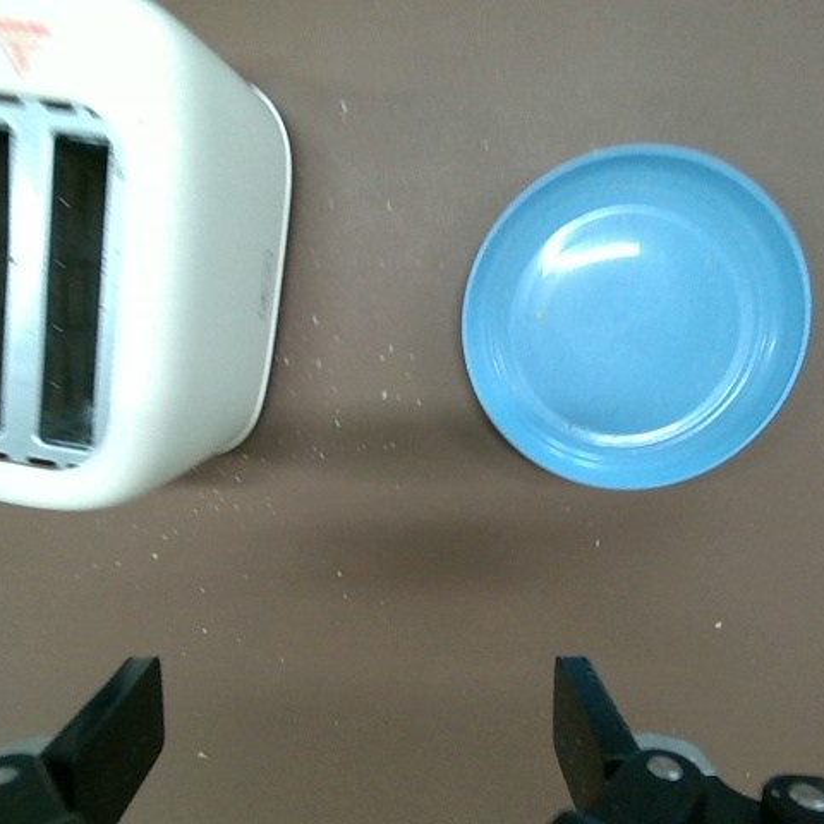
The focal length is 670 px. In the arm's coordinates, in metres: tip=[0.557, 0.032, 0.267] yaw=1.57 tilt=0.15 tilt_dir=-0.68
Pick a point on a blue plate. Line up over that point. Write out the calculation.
Blue plate: at (637, 315)
Where the gripper would land: (427, 428)
Gap right in the picture ≈ 0.129 m
Gap up in the picture ≈ 0.072 m
Picture right, in the arm's axes = (cos(yaw), sin(yaw)) = (cos(1.57), sin(1.57)) = (0.001, 1.000)
Picture up, in the arm's axes = (-sin(yaw), cos(yaw)) = (-1.000, 0.001)
Move = gap right × picture right + gap up × picture up = 0.129 × (0.001, 1.000) + 0.072 × (-1.000, 0.001) = (-0.072, 0.129) m
Target = tip + move = (0.557, 0.032) + (-0.072, 0.129) = (0.485, 0.161) m
Distance to move = √((-0.072)² + 0.129²) = 0.148 m
Already lined up (within 0.02 m)? 0.148 ≥ 0.02, so no
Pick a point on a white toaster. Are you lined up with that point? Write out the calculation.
White toaster: at (90, 256)
Where the gripper would land: (427, 428)
Gap right in the picture ≈ -0.144 m
Gap up in the picture ≈ 0.108 m
Picture right, in the arm's axes = (cos(yaw), sin(yaw)) = (cos(1.57), sin(1.57)) = (0.001, 1.000)
Picture up, in the arm's axes = (-sin(yaw), cos(yaw)) = (-1.000, 0.001)
Move = gap right × picture right + gap up × picture up = -0.144 × (0.001, 1.000) + 0.108 × (-1.000, 0.001) = (-0.108, -0.144) m
Target = tip + move = (0.557, 0.032) + (-0.108, -0.144) = (0.449, -0.112) m
Distance to move = √((-0.108)² + (-0.144)²) = 0.180 m
Lined up (within 0.02 m)? 0.180 ≥ 0.02, so no
